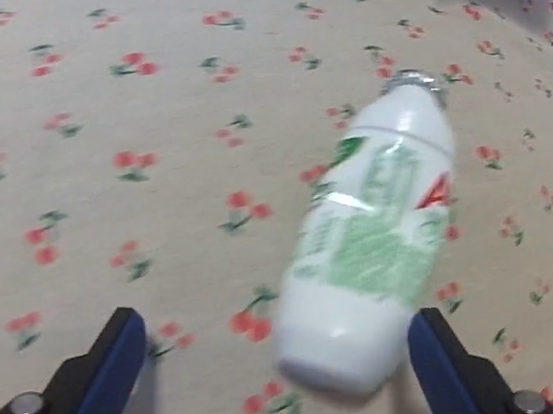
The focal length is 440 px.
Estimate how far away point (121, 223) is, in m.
0.142
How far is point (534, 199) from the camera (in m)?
0.183
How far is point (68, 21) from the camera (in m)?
0.170
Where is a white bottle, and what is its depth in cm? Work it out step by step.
Position in the image: (374, 226)
Opposite edges: (309, 210), (436, 253)
Apparent span = sqrt((436 - 309)^2 + (253 - 210)^2) = 134 px
Physical span ≈ 4.3 cm
Distance = focal length * physical span / apparent span = 440 * 4.3 / 134 = 14.1 cm
